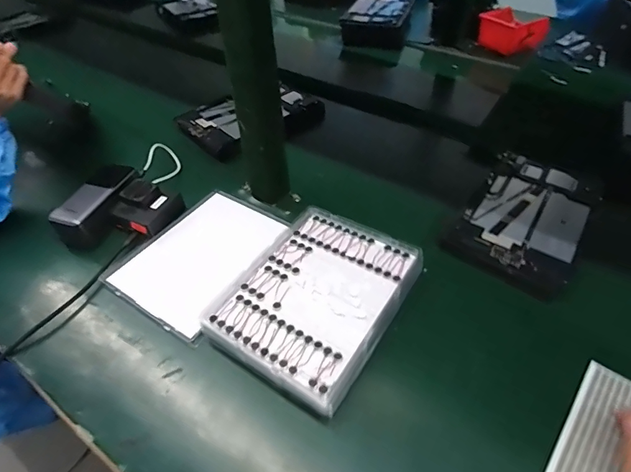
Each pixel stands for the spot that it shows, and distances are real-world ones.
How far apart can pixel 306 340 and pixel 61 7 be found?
69.26 inches

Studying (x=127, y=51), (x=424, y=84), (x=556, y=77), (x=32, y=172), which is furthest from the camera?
(x=127, y=51)

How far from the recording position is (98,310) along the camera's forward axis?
0.507 meters

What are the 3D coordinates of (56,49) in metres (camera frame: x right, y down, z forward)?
(-0.774, -0.557, 1.249)

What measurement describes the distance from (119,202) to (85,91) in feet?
2.847

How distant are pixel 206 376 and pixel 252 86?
33.0cm

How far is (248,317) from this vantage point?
45.2cm

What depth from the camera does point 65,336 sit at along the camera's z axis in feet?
1.596

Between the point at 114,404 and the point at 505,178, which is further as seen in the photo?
the point at 505,178

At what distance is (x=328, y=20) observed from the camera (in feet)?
4.241

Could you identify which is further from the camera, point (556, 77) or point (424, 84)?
point (424, 84)

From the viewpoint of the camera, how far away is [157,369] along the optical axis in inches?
17.68

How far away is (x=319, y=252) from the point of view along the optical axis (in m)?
0.510

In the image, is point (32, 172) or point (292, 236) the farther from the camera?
point (32, 172)

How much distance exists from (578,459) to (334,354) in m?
0.240

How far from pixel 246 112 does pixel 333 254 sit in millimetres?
205

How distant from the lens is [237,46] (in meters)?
0.454

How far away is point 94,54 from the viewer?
1308mm

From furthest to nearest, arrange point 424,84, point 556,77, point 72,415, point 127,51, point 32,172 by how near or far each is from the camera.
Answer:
point 127,51
point 424,84
point 556,77
point 32,172
point 72,415

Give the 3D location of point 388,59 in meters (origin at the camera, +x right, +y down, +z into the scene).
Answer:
(0.196, -0.470, 1.087)

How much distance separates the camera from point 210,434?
1.324 feet

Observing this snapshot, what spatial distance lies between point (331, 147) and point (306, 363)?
72.1 cm

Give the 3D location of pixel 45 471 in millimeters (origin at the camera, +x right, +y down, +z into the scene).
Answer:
(-688, 601, 1079)
